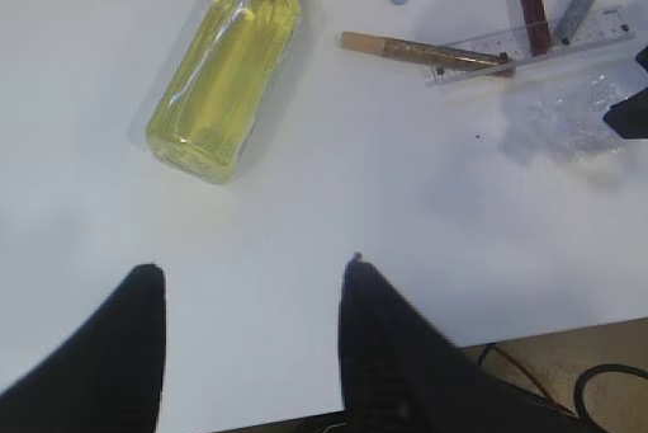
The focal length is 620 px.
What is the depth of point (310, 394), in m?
0.391
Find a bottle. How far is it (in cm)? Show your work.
Pixel: (198, 130)
Edges: (202, 23), (281, 58)
Size in the image = √((281 - 202)² + (58 - 23)²) = 86 px
Actual size ≈ 5.7 cm
Distance from the camera = focal length · actual size / size in the image = 620 · 5.7 / 86 = 41.1 cm
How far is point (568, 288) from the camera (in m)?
0.418
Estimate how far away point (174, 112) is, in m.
0.389
